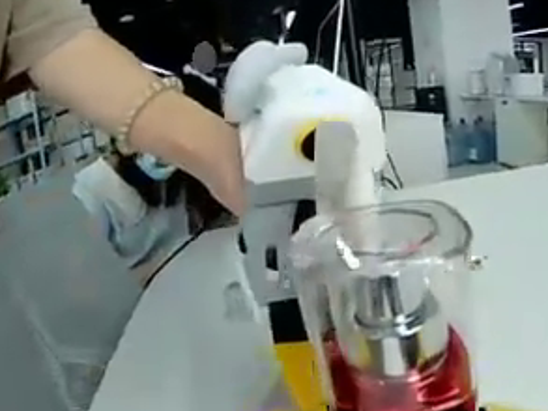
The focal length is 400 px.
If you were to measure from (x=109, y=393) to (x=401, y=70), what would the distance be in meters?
5.152

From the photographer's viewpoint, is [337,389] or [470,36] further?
[470,36]

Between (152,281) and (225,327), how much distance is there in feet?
0.716

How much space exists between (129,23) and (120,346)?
522.0 cm

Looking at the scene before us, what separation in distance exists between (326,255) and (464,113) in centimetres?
457.9

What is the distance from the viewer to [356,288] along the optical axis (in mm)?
82

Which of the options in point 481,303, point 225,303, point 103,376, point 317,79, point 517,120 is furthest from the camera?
point 517,120

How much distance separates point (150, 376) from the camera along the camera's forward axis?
0.329m

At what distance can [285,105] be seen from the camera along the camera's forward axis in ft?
0.607

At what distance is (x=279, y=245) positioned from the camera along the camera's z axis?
206 millimetres

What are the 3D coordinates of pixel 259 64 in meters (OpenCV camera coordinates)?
(-0.011, -0.074, 0.200)

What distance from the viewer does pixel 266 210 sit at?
22.0cm

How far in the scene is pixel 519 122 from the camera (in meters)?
3.098

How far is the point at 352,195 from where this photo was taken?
11.8cm

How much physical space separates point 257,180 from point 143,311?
33.7 centimetres

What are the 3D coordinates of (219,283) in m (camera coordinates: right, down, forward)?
(-0.072, 0.096, 0.495)

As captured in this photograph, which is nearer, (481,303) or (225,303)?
(481,303)

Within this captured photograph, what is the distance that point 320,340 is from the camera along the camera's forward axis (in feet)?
0.293

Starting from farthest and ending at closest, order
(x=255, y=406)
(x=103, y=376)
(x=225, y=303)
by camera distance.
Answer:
(x=225, y=303)
(x=103, y=376)
(x=255, y=406)

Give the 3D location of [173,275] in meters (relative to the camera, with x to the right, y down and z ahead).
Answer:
(-0.152, 0.097, 0.562)

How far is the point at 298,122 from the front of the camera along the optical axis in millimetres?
184

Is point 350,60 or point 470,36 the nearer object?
point 350,60

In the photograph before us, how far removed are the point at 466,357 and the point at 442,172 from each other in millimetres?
2265
